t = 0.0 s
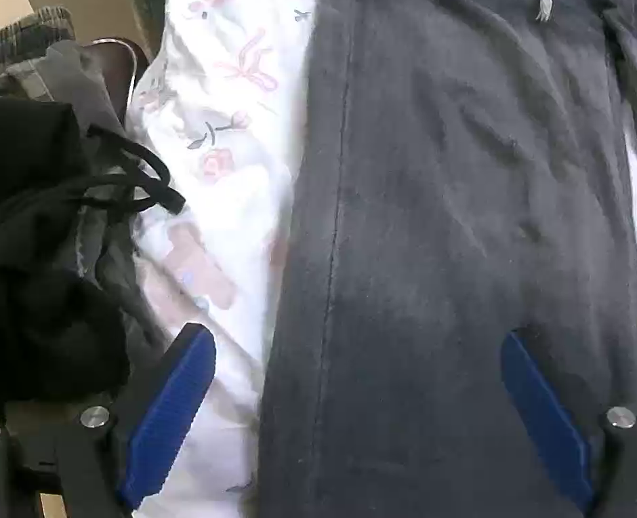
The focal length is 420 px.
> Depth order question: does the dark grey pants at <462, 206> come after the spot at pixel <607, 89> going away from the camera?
No.
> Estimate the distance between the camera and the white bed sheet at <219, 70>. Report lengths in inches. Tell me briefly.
Approximately 9.7 inches.
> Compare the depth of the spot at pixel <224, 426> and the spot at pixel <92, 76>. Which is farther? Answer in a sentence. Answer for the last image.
I'd go with the spot at pixel <92, 76>.
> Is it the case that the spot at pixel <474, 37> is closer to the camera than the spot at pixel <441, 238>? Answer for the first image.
No.
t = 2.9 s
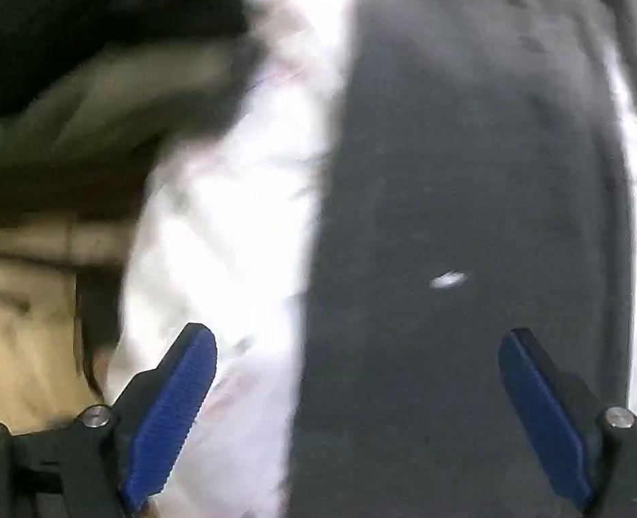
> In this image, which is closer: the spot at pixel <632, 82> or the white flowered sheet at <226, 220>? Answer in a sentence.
I'd say the white flowered sheet at <226, 220>.
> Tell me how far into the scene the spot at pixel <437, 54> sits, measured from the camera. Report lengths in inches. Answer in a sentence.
I'd say 10.5 inches.
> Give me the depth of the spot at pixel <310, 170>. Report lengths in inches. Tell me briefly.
8.8 inches, roughly.
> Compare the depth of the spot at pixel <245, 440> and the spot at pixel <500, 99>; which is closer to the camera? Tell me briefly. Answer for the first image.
The spot at pixel <245, 440>, it seems.
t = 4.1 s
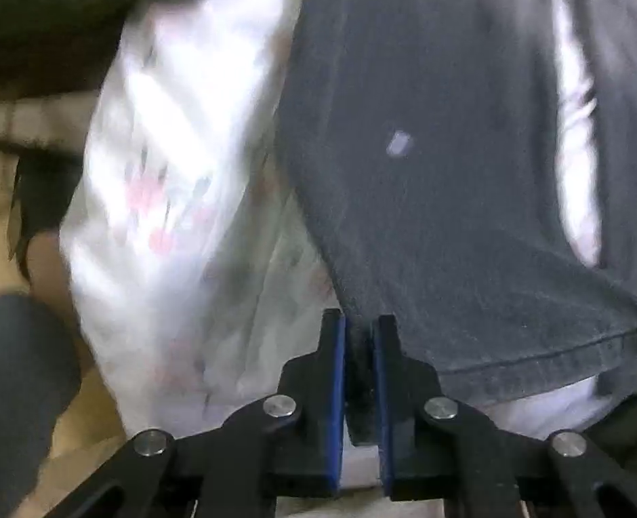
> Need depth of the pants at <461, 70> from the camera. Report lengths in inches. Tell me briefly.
11.1 inches or so.
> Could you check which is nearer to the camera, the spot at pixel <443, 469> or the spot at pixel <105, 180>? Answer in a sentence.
That would be the spot at pixel <443, 469>.
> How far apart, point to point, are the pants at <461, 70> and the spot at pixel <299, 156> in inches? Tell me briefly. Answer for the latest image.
About 6.2 inches apart.
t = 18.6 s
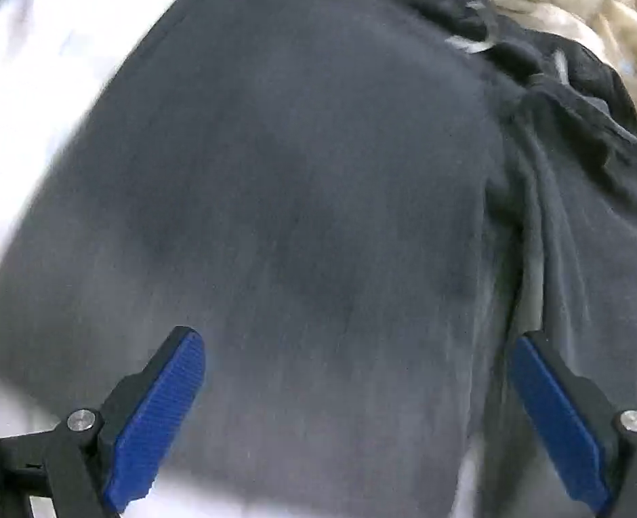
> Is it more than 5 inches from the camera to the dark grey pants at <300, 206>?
Yes.
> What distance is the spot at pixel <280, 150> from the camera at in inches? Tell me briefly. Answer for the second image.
Maybe 8.7 inches.
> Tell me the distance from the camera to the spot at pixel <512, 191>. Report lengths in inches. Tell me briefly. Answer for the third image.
11.4 inches.
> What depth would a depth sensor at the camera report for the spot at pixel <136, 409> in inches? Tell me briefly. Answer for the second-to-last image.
About 8.2 inches from the camera.
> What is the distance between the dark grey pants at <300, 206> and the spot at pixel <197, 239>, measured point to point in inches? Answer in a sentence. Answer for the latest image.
It's about 2.4 inches.
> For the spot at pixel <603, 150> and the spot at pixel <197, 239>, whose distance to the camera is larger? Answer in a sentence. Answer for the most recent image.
The spot at pixel <603, 150> is further.
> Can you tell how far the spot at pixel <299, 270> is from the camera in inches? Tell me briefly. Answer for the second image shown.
Approximately 8.3 inches.
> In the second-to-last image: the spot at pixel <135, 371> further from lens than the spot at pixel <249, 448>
Yes.
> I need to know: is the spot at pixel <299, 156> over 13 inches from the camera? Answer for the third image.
No.
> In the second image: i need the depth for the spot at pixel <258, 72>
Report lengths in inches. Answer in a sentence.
Its depth is about 8.8 inches.
